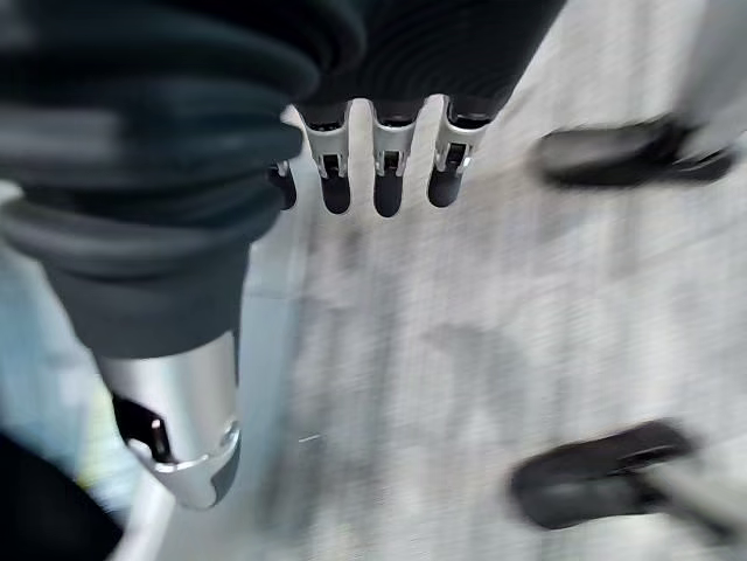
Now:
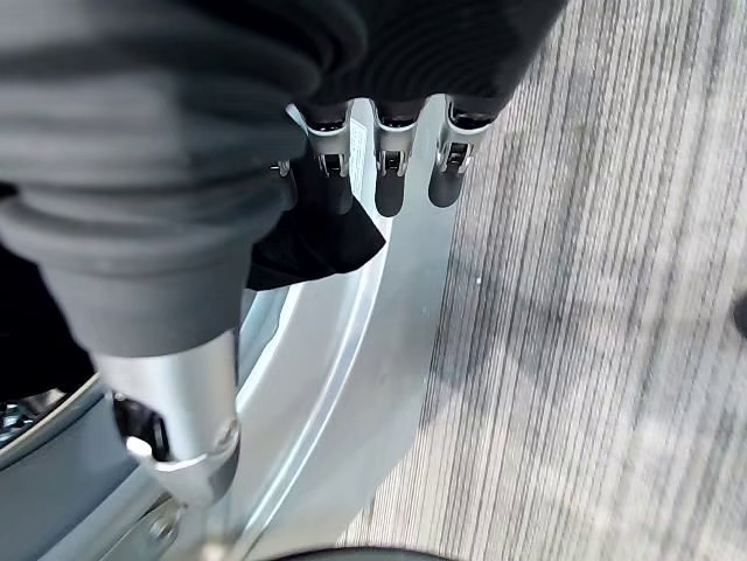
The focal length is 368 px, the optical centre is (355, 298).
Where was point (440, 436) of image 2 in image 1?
out of view
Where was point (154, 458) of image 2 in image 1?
on the gripper
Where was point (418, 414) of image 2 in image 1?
out of view
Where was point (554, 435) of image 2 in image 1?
out of view
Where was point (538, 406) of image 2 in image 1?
out of view
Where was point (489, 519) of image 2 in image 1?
out of view
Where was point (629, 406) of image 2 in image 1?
out of view
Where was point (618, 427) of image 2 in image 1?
out of view
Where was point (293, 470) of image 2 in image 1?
out of view
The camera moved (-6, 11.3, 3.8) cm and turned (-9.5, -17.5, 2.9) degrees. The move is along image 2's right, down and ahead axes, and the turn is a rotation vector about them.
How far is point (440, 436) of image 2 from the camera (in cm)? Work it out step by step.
Same point in image 1: out of view, so can't triangulate
Depth by eye ≈ 46.0 cm
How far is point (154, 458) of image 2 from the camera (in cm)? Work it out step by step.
Same point in image 1: it moves with the camera, so can't triangulate
Depth by eye ≈ 8.2 cm
